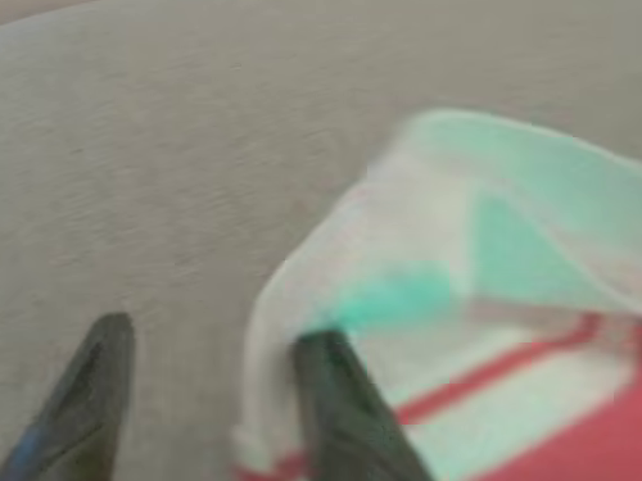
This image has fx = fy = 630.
- Does the point at 105,150 lie farther from the camera than the point at 168,13?
- Nope
- Estimate depth: the point at 509,27. Use a full sentence.
- The camera's distance to the point at 509,27 comes out to 30.2 centimeters.
- From where the camera sits, does the point at 310,25 lie nearer than the point at 45,160?
- Nope
